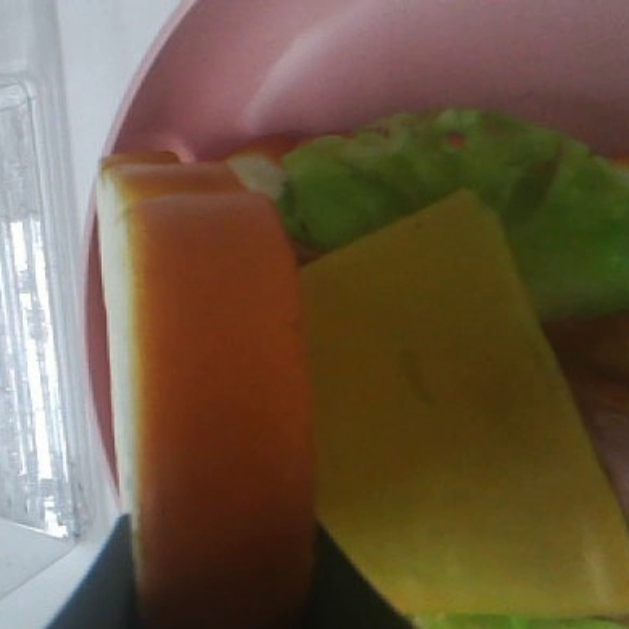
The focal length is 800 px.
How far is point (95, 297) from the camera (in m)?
0.224
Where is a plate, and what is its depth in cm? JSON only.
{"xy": [615, 73], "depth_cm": 15.1}
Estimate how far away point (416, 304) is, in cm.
15.3
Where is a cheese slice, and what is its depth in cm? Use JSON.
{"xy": [465, 495], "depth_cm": 15.3}
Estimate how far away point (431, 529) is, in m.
0.159
